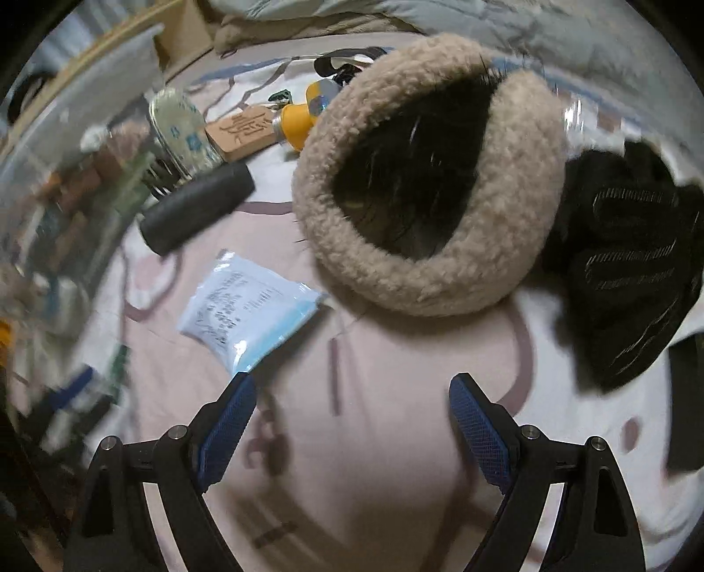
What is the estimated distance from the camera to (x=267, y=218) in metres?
0.194

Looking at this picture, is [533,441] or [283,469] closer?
[533,441]

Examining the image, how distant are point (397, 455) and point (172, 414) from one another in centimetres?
14.8

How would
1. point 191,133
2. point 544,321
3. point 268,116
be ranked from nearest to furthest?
1. point 544,321
2. point 191,133
3. point 268,116

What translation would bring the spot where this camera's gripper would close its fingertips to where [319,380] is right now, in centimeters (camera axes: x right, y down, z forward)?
(-2.0, 0.5, 1.0)

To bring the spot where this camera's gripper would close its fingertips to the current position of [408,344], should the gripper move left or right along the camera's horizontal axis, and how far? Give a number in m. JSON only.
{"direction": "right", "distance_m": 0.027}

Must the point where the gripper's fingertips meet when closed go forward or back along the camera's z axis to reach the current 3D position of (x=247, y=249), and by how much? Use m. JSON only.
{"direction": "forward", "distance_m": 0.057}

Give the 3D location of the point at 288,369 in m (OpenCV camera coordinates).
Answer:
(-0.037, 0.037, 0.144)

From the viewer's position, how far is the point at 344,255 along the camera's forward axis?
0.380 feet

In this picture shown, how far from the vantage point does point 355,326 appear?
0.148 m

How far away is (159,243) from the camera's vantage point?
0.663ft

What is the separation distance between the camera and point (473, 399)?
8.9 centimetres

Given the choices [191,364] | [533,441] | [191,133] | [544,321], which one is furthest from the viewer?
[191,133]

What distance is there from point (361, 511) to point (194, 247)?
22.6cm

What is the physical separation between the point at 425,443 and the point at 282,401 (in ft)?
0.258

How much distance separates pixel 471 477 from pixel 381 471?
0.047 meters

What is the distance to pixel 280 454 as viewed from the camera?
4.99 inches

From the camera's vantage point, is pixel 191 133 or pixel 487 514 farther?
pixel 191 133

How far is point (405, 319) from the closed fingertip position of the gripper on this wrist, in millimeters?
41

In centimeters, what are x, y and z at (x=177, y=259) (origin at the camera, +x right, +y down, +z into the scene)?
(-15.5, -3.7, 19.8)

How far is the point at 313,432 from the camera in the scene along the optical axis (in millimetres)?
129

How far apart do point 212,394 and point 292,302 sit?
0.259 feet

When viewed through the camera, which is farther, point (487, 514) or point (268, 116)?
point (268, 116)

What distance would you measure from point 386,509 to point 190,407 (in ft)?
0.440

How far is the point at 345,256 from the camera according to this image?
116 millimetres

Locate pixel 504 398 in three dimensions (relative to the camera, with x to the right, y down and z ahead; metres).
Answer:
(0.078, 0.050, 0.119)

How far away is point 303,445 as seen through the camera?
0.417 feet
